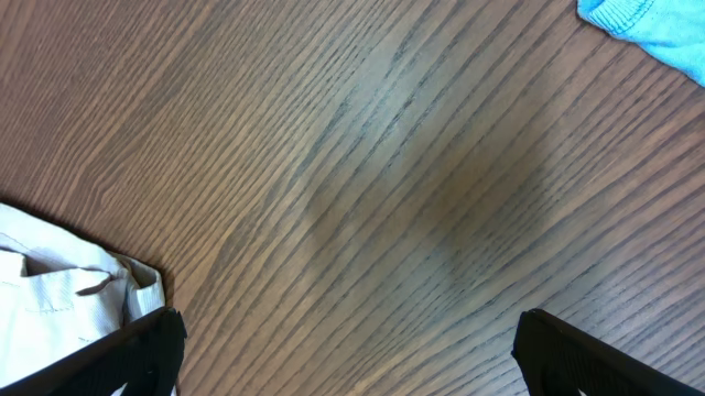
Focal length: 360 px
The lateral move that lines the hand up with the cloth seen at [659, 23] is 13.5 cm right.
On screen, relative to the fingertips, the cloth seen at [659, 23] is higher.
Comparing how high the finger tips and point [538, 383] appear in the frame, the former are higher.
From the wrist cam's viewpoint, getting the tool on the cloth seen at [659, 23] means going up.
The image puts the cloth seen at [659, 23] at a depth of 15.5 cm.
